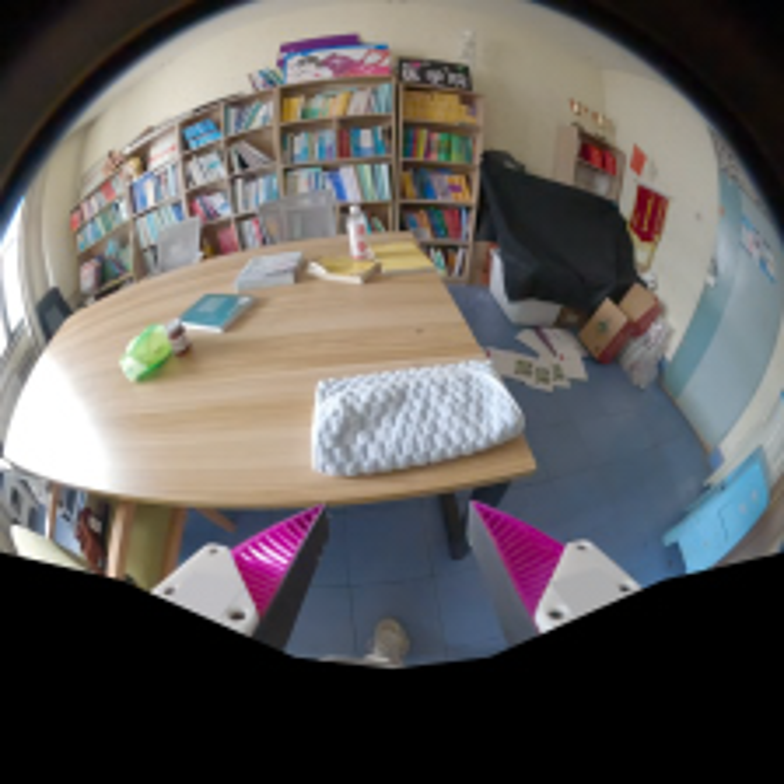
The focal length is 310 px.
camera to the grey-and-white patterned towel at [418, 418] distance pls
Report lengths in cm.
49.9
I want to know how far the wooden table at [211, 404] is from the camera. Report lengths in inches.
22.3
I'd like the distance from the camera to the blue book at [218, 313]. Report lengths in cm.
78.7
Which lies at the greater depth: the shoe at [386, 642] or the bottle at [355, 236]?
bottle
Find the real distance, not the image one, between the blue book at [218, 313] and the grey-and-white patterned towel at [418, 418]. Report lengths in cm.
68.8
